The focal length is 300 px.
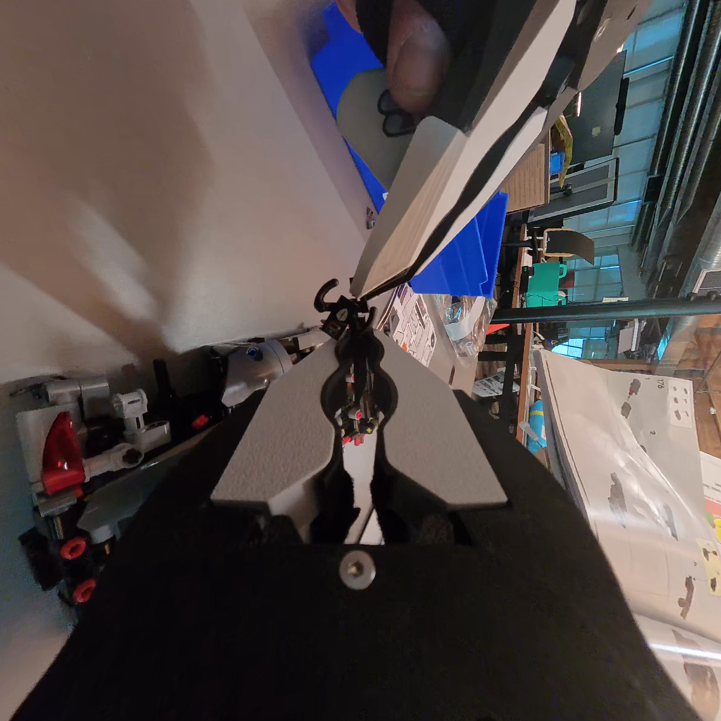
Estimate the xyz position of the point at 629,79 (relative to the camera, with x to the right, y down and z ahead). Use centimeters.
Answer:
(426.3, -444.7, 478.6)

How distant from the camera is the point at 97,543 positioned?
4.03 inches

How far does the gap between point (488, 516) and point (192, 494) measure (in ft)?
0.203

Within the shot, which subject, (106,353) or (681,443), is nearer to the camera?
(106,353)

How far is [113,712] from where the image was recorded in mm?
36

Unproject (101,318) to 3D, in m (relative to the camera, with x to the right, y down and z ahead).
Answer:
(-0.116, -0.019, 0.136)

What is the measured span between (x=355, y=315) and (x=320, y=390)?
0.040 metres

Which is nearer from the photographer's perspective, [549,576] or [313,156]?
[549,576]

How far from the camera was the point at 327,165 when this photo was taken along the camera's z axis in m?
0.263

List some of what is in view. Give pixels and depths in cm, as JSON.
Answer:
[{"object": "instruction book", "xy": [643, 468], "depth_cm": 32.6}]

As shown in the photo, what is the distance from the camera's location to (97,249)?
133 millimetres

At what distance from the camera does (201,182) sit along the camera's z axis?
0.171m

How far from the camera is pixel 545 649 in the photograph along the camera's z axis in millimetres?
41

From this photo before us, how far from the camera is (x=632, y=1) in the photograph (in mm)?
100

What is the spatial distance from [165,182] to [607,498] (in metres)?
0.417

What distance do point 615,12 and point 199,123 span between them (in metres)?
0.187

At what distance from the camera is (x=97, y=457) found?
97 mm

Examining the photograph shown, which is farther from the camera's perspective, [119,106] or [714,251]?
[714,251]
